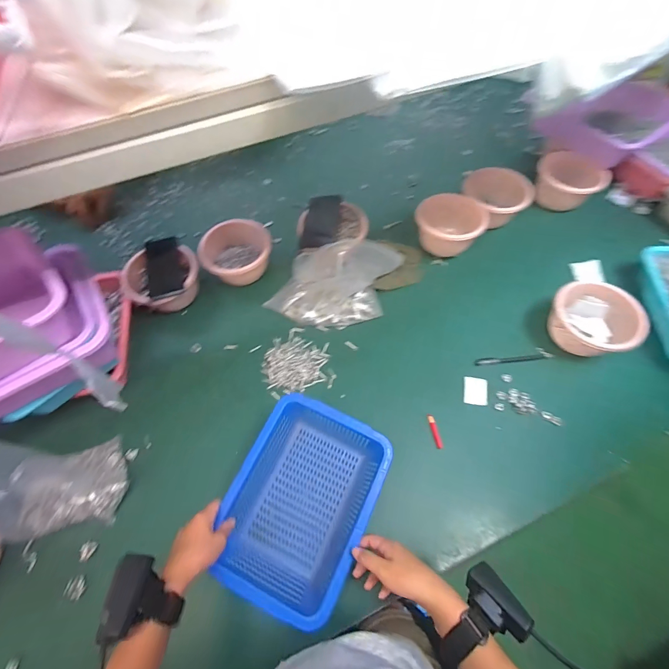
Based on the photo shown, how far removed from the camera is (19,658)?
47.6 centimetres

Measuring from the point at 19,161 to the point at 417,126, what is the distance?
104.3cm

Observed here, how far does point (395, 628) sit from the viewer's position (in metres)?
0.486

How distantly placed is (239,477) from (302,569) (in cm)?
17.7

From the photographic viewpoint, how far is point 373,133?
102.1 cm

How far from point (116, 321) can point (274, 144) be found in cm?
66.8

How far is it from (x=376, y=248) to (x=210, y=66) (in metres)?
0.461

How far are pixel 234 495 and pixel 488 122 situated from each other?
47.60 inches

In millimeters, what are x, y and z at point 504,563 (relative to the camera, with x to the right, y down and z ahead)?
(506, 683, 1023)

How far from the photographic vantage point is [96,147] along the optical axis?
307 mm

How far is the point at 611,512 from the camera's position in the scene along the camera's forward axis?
1.152m

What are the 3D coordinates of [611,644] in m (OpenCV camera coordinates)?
(0.785, 0.880, 0.973)

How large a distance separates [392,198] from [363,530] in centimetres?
82.8

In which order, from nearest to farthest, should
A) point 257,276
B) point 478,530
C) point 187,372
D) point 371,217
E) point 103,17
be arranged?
point 103,17, point 478,530, point 187,372, point 257,276, point 371,217

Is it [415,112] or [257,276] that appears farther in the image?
[415,112]

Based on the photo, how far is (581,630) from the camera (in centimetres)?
97.4

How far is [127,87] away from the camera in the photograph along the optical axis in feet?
0.950

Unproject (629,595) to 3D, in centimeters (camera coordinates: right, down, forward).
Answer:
(89.7, 79.2, 104.2)

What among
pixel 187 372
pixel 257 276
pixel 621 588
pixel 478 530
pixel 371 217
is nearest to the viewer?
pixel 478 530

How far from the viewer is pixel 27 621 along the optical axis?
0.496m

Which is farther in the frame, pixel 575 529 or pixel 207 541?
pixel 575 529

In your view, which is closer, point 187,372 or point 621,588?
point 187,372

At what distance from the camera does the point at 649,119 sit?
805 millimetres
